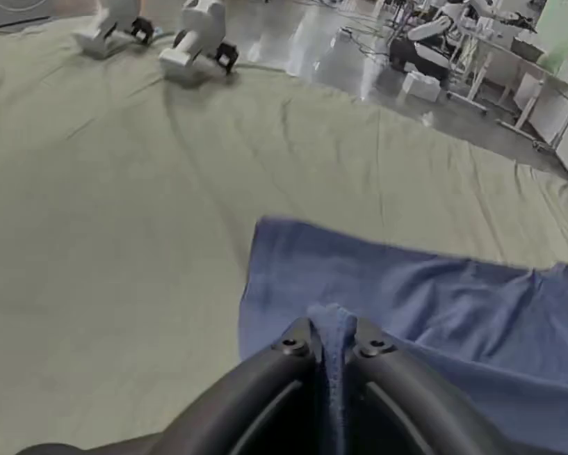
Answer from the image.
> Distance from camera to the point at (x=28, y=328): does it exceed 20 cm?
Yes
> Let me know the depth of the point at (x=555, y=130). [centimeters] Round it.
315 cm
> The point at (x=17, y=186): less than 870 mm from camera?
Yes
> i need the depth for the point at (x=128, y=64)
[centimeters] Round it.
74 cm
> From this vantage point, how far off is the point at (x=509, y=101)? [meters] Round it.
4.50 m
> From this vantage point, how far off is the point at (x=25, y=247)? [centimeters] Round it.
34 cm
